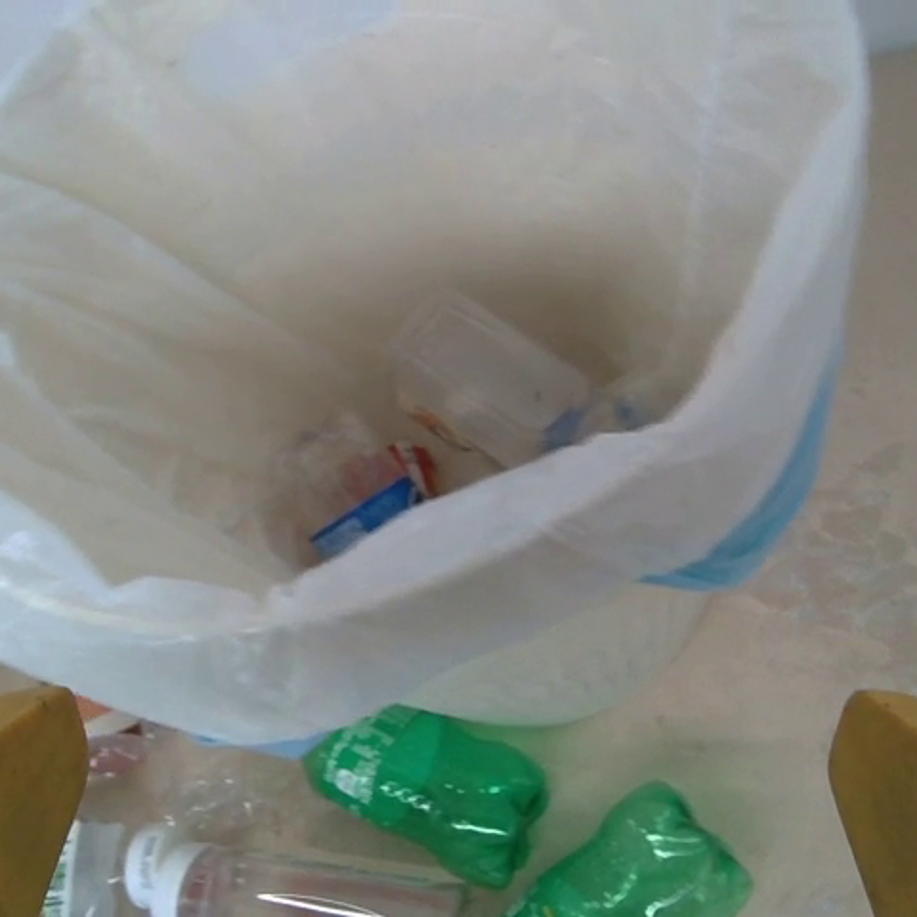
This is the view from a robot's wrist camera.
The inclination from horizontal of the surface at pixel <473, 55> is 85°.
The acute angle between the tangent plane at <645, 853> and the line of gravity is 74°.
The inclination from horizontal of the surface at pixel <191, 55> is 84°.
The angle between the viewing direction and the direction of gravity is 30°.
